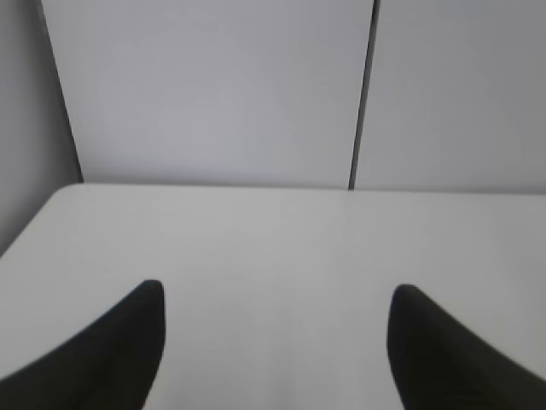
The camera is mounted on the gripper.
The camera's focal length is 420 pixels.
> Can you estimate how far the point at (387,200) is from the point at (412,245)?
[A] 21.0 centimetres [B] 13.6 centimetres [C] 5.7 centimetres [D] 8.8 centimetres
[D] 8.8 centimetres
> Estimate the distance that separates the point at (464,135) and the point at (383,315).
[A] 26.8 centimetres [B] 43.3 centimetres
[A] 26.8 centimetres
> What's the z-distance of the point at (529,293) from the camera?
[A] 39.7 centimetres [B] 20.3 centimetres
[A] 39.7 centimetres
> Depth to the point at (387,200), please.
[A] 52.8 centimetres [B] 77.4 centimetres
[A] 52.8 centimetres
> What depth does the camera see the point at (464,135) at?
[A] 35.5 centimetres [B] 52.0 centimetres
[B] 52.0 centimetres
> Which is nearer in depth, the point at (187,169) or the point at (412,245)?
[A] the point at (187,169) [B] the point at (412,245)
[B] the point at (412,245)
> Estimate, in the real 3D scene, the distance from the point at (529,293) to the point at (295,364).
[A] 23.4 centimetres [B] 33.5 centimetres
[A] 23.4 centimetres
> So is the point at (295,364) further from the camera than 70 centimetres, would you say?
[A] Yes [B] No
[B] No
